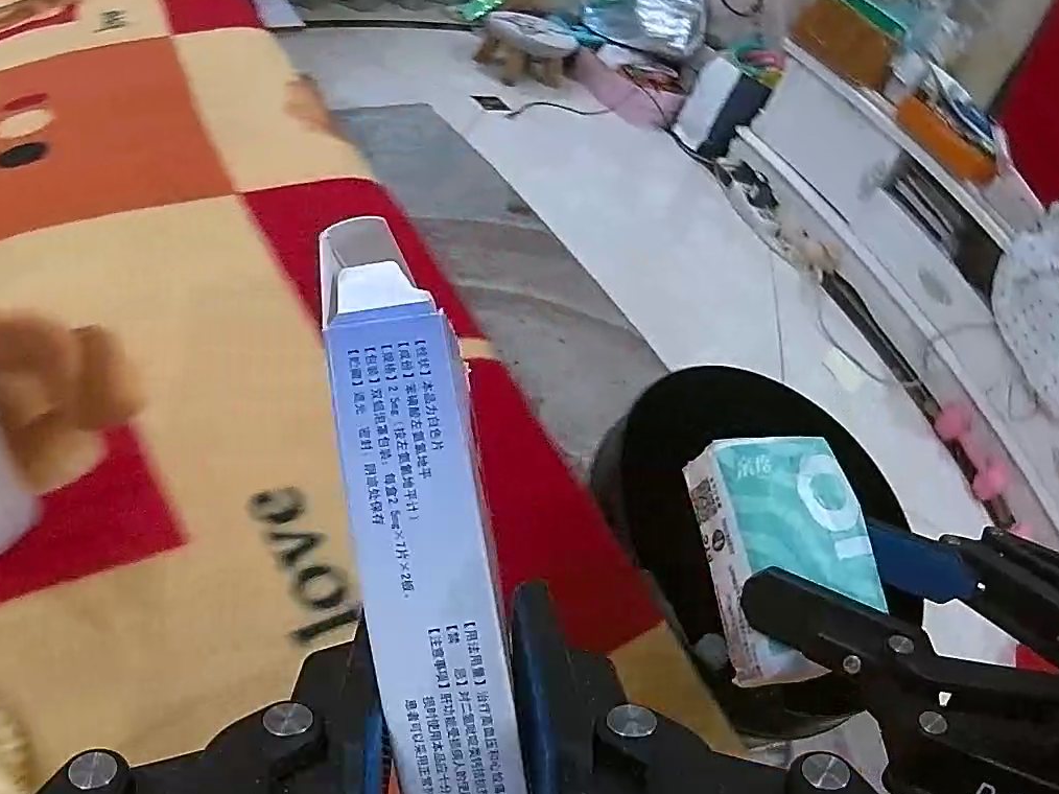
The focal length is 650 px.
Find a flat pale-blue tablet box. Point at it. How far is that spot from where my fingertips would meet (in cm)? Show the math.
Where the fingertips would meet: pixel (455, 614), depth: about 13.1 cm
Flat pale-blue tablet box: pixel (440, 601), depth: about 8.5 cm
Forward = object depth - fingertip depth = 8.5 - 13.1 = -4.6 cm
Right of the fingertips: about -0.2 cm
Down from the fingertips: about -1.4 cm
Straight-line distance = sqrt(forward^2 + right^2 + down^2) = sqrt((-4.6)^2 + (-0.2)^2 + (-1.4)^2) = 4.8 cm
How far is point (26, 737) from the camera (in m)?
0.14
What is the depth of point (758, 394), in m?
0.34
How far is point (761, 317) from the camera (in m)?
1.23
